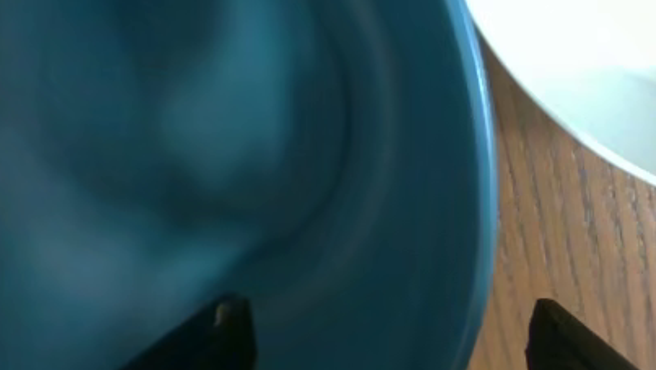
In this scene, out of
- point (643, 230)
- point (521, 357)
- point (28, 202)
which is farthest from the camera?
point (28, 202)

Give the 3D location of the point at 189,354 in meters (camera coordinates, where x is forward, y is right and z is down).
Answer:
(0.074, -0.018, 0.022)

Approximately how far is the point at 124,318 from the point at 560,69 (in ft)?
0.450

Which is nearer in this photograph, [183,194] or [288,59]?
[288,59]

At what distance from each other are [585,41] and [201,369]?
0.326ft

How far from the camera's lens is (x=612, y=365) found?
0.066 meters

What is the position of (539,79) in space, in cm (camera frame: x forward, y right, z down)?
(7.9, 3.3, -1.7)

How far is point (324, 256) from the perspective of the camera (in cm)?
14.5

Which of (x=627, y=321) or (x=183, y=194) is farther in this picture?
(x=183, y=194)

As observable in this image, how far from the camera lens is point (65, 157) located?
0.166 meters

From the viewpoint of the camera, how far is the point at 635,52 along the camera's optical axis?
10.8cm

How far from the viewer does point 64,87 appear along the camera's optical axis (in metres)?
0.161

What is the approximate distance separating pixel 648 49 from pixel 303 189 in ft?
0.306

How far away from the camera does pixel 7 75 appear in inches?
6.28

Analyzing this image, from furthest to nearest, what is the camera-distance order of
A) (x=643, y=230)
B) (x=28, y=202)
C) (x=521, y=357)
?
1. (x=28, y=202)
2. (x=521, y=357)
3. (x=643, y=230)

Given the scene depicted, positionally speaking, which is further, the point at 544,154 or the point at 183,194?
the point at 183,194

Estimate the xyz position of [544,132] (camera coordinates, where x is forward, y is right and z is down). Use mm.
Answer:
(122, 52, -13)

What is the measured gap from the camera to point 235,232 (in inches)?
6.31

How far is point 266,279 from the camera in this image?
0.155 meters

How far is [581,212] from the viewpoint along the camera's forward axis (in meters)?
0.126

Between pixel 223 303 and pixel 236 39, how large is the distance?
0.257 ft

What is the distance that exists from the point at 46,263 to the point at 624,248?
0.160 meters
